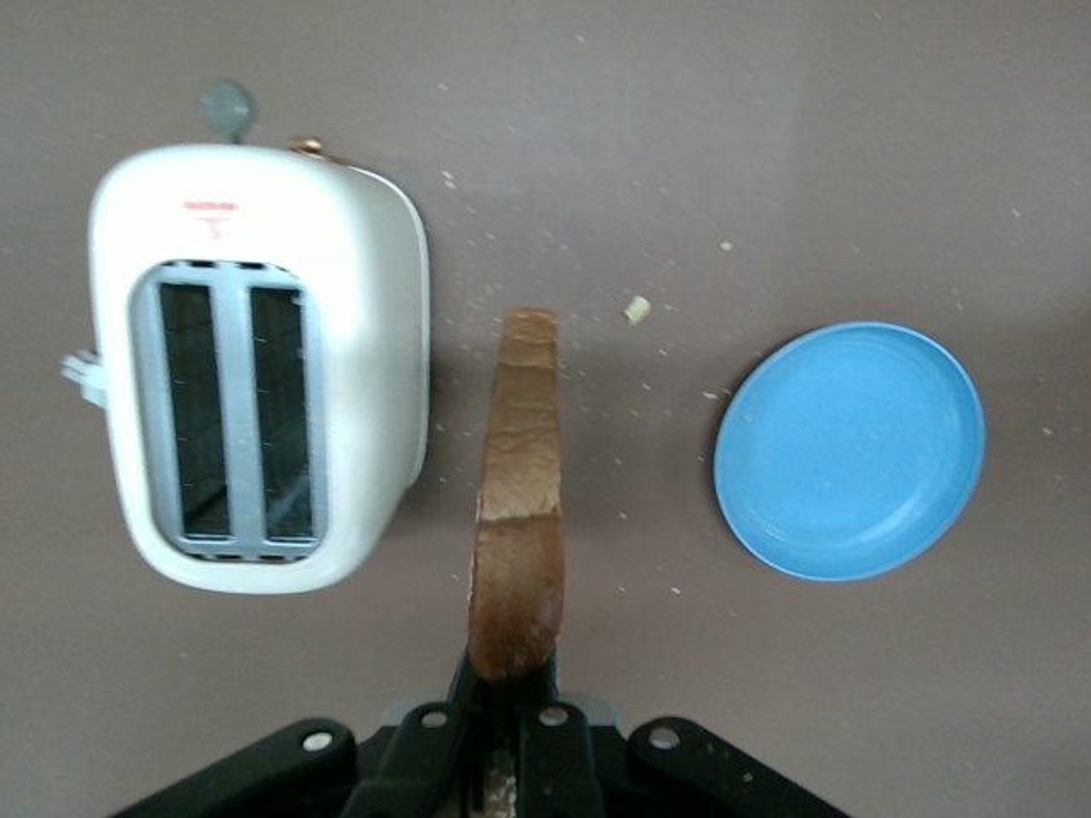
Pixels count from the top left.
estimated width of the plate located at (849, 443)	0.198 m
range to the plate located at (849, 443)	0.495 m
